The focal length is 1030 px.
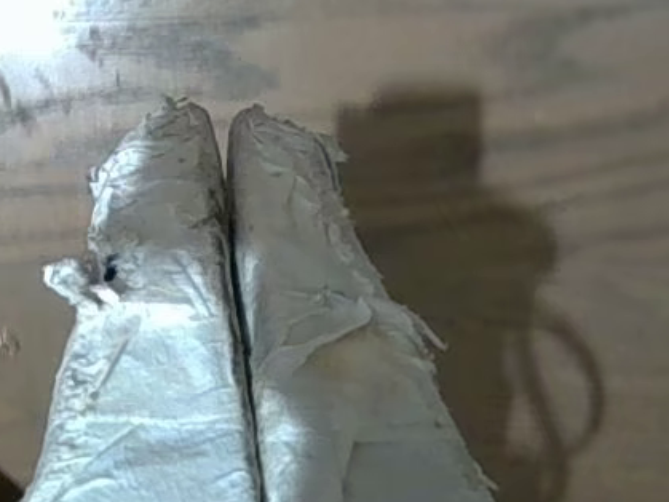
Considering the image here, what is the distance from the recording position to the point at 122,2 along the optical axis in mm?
518

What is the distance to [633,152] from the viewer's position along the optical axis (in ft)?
1.902

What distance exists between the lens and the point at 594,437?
624 millimetres

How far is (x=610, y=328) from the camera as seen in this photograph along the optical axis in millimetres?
606

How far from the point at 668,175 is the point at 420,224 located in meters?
0.132

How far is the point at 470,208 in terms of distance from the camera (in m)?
0.575

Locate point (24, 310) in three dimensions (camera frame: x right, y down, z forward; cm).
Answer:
(-17.2, 3.4, 55.1)

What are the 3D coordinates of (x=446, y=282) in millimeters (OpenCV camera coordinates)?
(57, 17, 584)

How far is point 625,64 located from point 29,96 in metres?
0.311

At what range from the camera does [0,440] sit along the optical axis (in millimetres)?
568

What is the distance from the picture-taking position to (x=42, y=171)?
0.533 m

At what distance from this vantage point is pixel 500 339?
0.598 meters

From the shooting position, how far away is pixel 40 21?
1.684 feet

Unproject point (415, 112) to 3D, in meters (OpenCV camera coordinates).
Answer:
(0.040, -0.073, 0.556)
